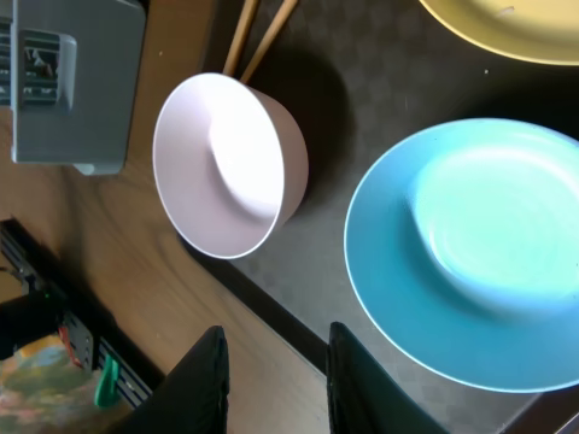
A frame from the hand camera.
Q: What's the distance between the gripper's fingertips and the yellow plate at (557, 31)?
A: 18.3cm.
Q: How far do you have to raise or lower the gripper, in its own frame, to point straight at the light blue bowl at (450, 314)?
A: 6.6cm down.
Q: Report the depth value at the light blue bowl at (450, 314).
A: 21.2cm.
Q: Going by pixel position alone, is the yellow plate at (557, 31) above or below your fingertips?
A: Above.
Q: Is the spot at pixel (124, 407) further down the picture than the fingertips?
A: Yes.
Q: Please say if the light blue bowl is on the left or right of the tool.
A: Right.
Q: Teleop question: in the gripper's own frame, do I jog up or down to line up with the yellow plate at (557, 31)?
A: Up.
